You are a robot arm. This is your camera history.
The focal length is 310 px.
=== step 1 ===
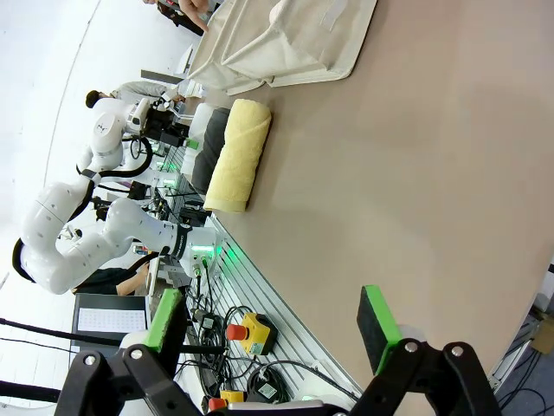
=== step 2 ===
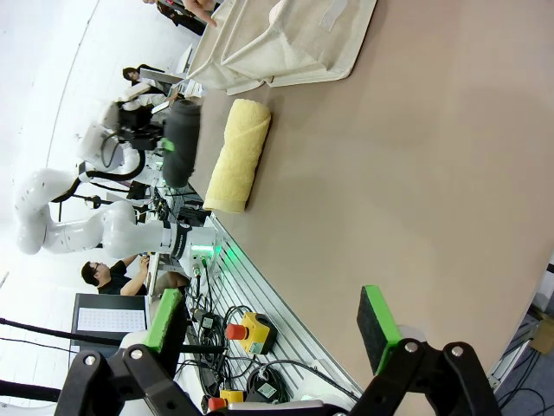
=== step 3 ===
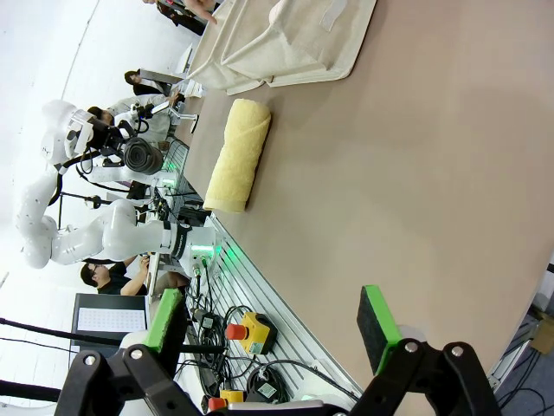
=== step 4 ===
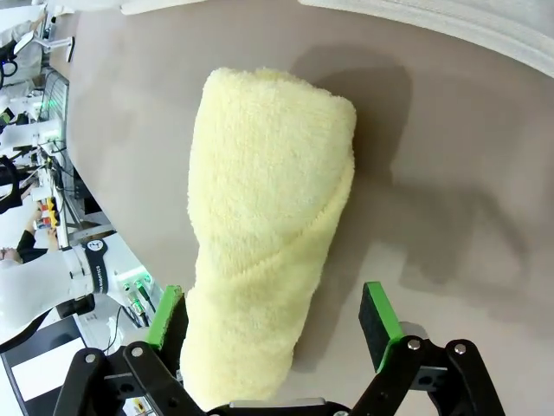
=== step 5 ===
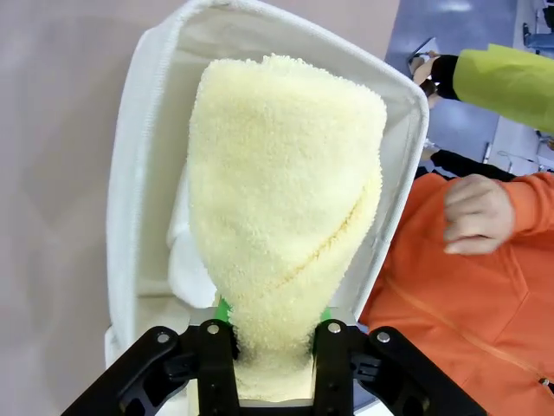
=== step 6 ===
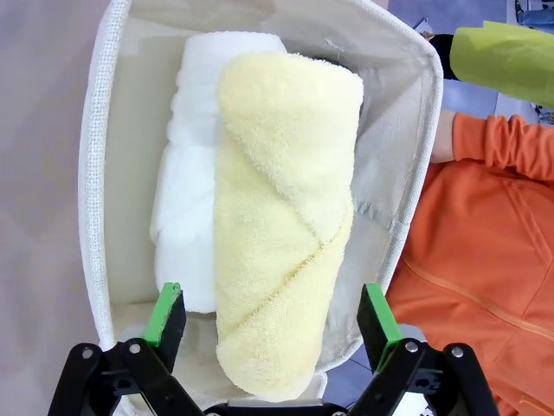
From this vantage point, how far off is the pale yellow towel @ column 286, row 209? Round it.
6 inches

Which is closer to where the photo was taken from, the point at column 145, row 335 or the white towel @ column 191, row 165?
The point at column 145, row 335

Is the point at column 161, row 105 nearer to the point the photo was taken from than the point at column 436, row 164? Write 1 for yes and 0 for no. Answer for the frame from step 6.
1

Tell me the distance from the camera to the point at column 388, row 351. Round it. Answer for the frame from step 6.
4 inches

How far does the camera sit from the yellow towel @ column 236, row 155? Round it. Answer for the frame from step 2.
22 inches

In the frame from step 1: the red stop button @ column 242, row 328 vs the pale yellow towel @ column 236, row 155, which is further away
The red stop button

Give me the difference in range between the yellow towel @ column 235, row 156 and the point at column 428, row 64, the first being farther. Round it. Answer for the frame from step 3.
11 inches

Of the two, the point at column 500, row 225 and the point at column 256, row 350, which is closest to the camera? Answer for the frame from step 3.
The point at column 500, row 225

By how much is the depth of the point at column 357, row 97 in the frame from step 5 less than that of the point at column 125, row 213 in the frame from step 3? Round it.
33 inches

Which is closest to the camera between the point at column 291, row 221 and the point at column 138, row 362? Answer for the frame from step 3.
The point at column 138, row 362

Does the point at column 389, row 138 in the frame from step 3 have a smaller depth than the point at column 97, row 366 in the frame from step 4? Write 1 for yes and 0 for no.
0

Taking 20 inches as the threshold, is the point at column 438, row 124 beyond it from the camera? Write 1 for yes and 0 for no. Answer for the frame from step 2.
0

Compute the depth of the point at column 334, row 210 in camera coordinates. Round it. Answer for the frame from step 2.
15 inches

